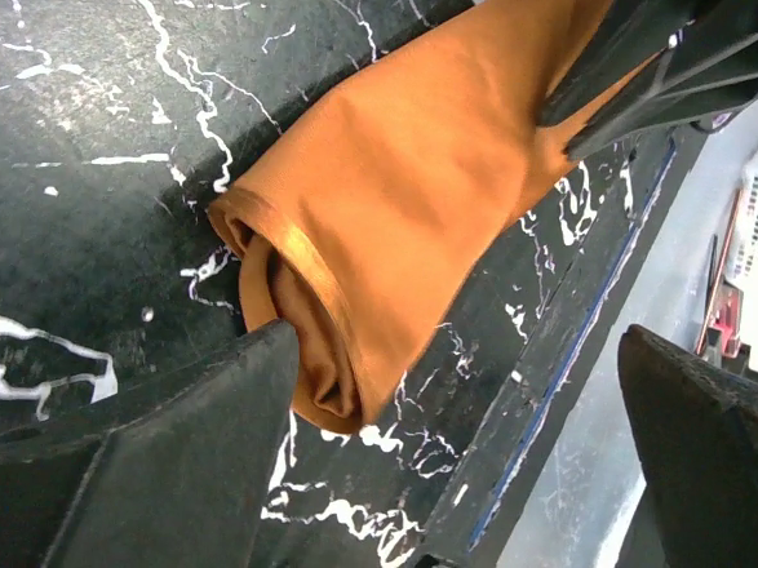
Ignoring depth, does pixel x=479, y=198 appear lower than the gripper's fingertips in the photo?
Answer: no
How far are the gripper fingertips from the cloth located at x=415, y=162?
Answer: 6.2 centimetres
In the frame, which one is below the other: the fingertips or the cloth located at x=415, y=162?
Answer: the fingertips
